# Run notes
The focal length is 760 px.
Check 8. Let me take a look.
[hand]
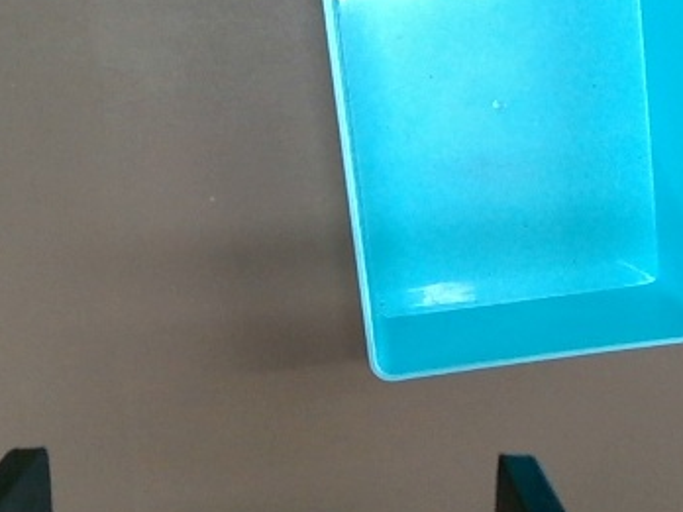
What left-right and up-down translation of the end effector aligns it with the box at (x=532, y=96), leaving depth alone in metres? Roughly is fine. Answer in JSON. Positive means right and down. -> {"right_m": 0.16, "down_m": -0.09}
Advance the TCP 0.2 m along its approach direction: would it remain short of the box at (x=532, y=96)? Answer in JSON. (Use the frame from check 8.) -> {"result": true}
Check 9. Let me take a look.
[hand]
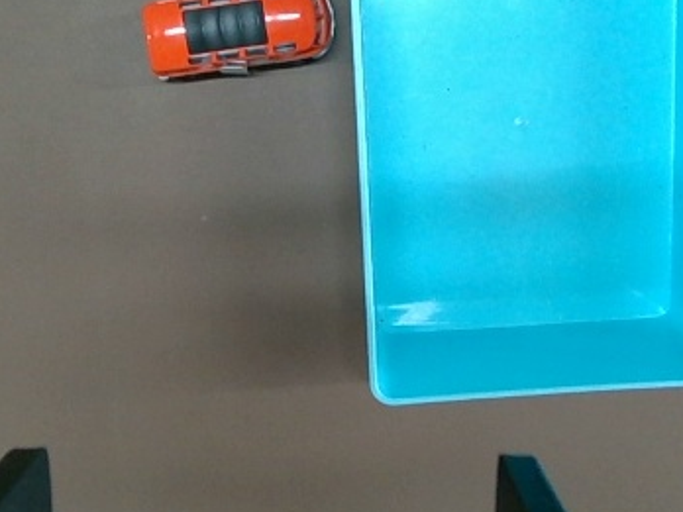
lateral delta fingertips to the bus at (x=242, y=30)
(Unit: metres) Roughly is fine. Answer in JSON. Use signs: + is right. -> {"right_m": -0.04}
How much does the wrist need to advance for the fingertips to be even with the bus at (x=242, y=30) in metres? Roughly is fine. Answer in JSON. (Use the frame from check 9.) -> {"result_m": 0.32}
